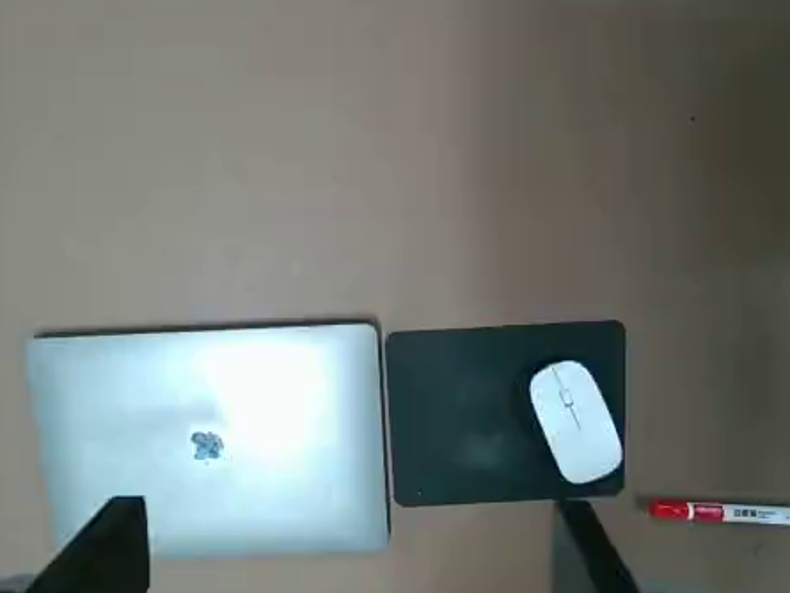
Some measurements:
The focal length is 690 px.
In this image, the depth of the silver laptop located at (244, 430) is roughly 603 millimetres.
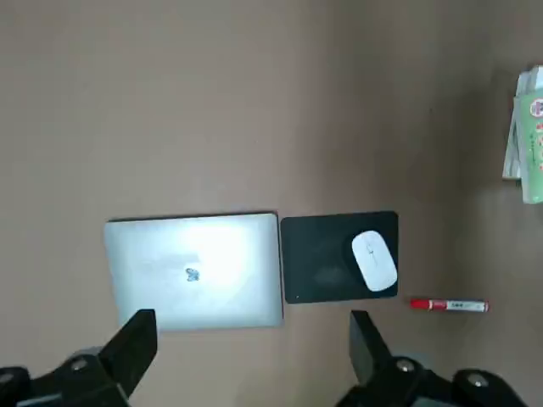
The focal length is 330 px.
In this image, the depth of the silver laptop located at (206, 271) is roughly 589 millimetres.
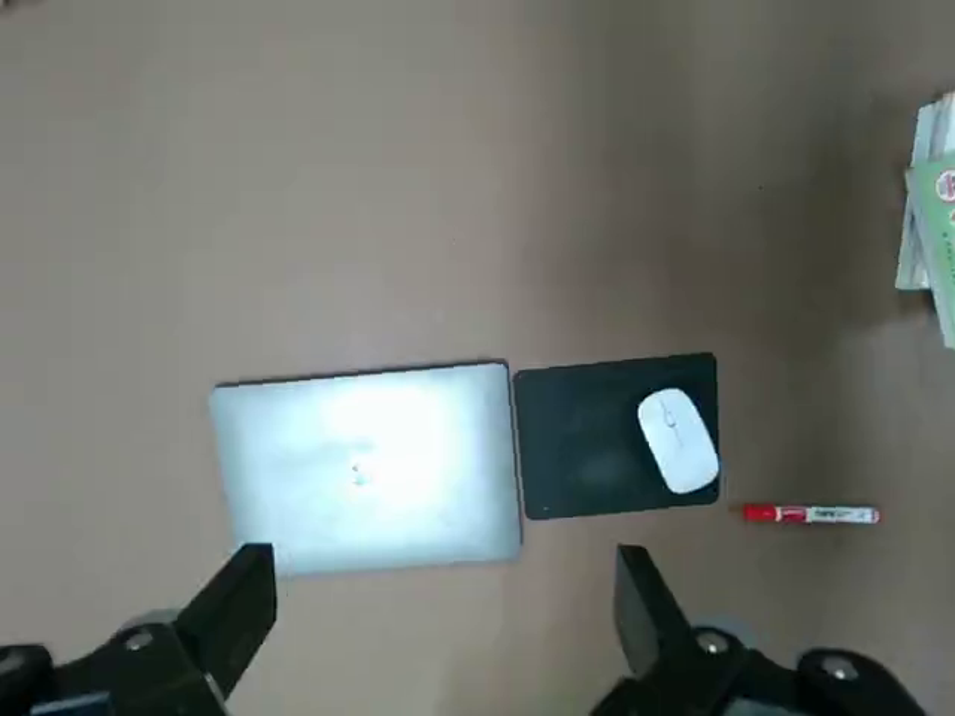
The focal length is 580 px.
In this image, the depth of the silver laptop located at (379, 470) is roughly 599 millimetres.
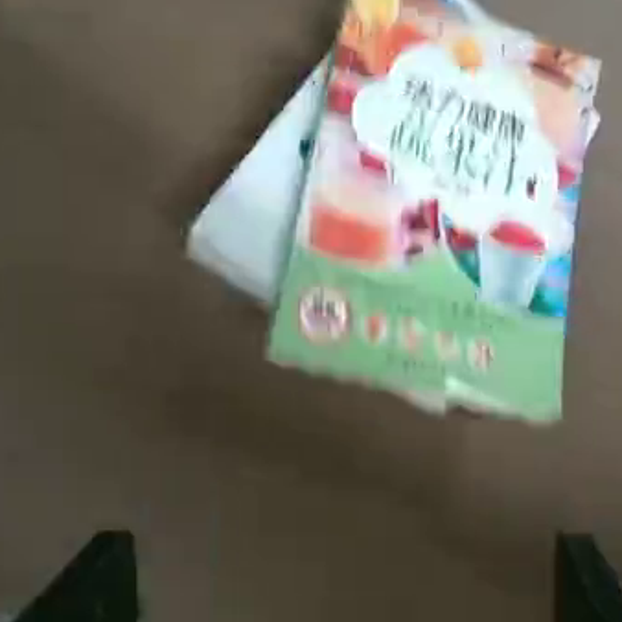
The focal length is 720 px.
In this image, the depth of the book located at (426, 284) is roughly 415 millimetres.
